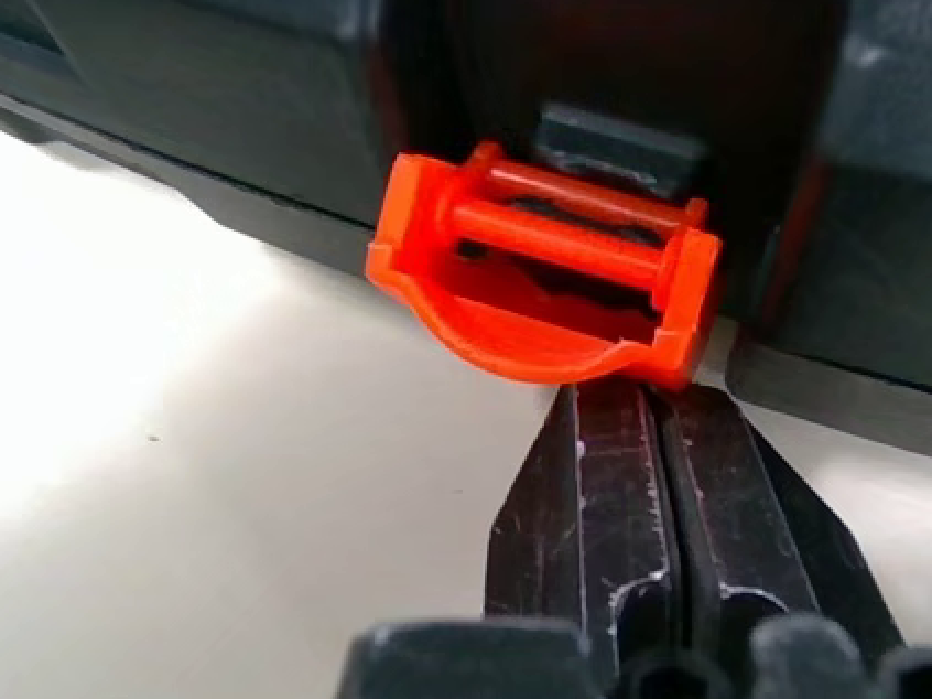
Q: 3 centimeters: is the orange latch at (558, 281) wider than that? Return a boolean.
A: False
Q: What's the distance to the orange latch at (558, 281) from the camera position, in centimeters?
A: 7.5 centimeters.
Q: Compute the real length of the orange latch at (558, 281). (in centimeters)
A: 2.6 centimeters.
